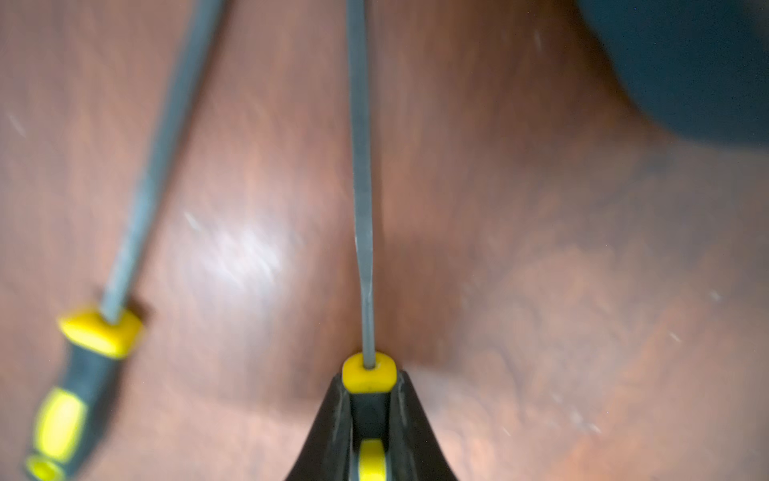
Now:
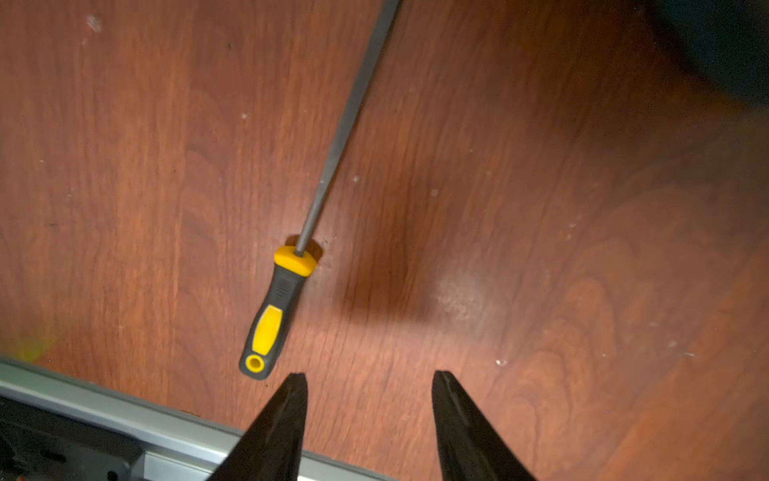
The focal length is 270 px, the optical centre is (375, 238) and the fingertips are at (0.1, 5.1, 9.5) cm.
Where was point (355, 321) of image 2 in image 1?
[209, 399]
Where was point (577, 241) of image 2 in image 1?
[473, 307]
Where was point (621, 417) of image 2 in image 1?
out of view
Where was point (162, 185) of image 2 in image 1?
out of view
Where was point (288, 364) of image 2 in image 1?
[123, 454]
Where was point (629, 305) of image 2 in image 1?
[533, 378]
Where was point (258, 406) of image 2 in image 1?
out of view
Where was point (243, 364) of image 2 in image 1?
[24, 468]
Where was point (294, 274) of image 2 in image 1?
[97, 352]
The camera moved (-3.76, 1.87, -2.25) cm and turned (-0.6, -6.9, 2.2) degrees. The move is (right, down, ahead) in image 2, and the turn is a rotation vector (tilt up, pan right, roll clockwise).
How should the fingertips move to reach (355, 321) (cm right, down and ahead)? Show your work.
Match in image 1: (209, 399)
Lens distortion: small
Without the rotation = (209, 399) rotated by (0.6, 6.9, -2.2) degrees = (257, 391)
Parallax in x = 257 − 355 = -98 px
Pixels from centre = 257 − 375 = -118 px
Depth = (focal length × move right − pixels from centre × move ahead) / parallax = (270 × (-3.76) − (-118) × (-2.25)) / (-98) = (-1015.2 − 265.5) / (-98) = -1280.7 / (-98) = 13.1 cm
Right of the camera ≈ -1.0 cm
Down from the camera ≈ 3.8 cm
From the fingertips = (right, down, depth) − fingertips = (-1.0, 3.8, 13.1) − (0.1, 5.1, 9.5) = (-1.1, -1.3, 3.6) cm
Between the fingers? no
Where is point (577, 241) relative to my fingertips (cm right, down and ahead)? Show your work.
Match in image 1: (473, 307)
Lens distortion: small
Without the rotation = (473, 307) rotated by (0.6, 6.9, -2.2) degrees = (514, 303)
Parallax in x = 514 − 577 = -63 px
Pixels from centre = 514 − 375 = 139 px
Depth = (focal length × move right − pixels from centre × move ahead) / parallax = (270 × (-3.76) − 139 × (-2.25)) / (-63) = (-1015.2 − (-312.75)) / (-63) = -702.45 / (-63) = 11.2 cm
Right of the camera = (x − centre x) × depth / focal length = (577 − 375) × 11.2 / 270 = 8.4 cm
Down from the camera = (y − centre y) × depth / focal length = (241 − 238) × 11.2 / 270 = 0.1 cm
From the fingertips = (right, down, depth) − fingertips = (8.4, 0.1, 11.2) − (0.1, 5.1, 9.5) = (8.3, -5.0, 1.7) cm
Between the fingers? no
